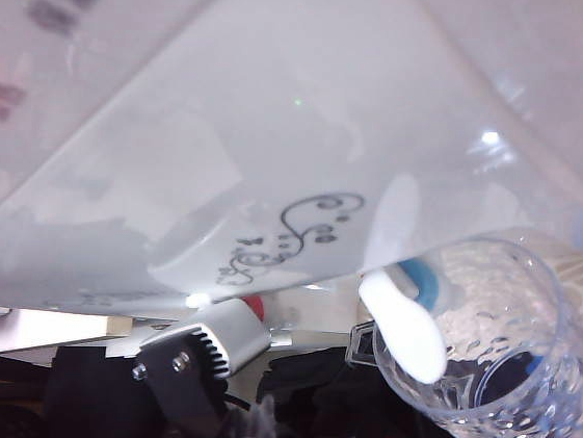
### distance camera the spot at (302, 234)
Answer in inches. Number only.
4.9

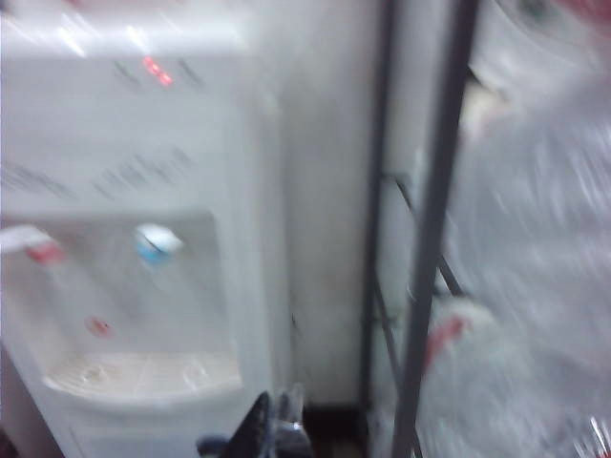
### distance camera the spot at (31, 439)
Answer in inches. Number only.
26.3

